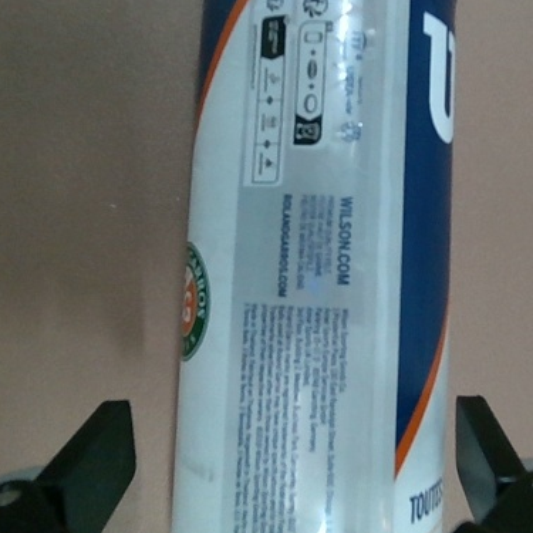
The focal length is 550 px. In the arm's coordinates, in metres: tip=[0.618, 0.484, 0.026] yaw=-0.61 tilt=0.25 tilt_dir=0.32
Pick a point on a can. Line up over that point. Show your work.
Can: at (314, 368)
Where the gripper would land: (295, 415)
Gap right in the image ≈ 0.003 m
Gap up in the image ≈ 0.019 m
Image right, in the arm's axes = (cos(yaw), sin(yaw)) = (cos(-0.61), sin(-0.61)) = (0.820, -0.573)
Image up, in the arm's axes = (-sin(yaw), cos(yaw)) = (0.573, 0.820)
Move = gap right × image right + gap up × image up = 0.003 × (0.820, -0.573) + 0.019 × (0.573, 0.820) = (0.013, 0.014) m
Goal = tip + move = (0.618, 0.484) + (0.013, 0.014) = (0.631, 0.498) m
Distance to move = √(0.013² + 0.014²) = 0.019 m
Lined up already (within 0.02 m)? 0.019 < 0.02, so yes
